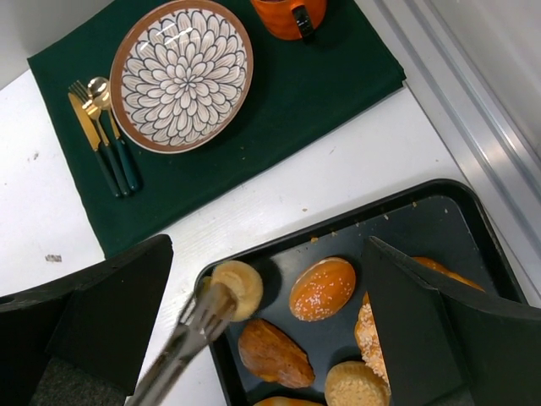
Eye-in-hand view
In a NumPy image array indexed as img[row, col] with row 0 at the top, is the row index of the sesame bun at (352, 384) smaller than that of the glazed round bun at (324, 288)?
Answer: no
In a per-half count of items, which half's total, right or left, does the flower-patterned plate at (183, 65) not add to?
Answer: right
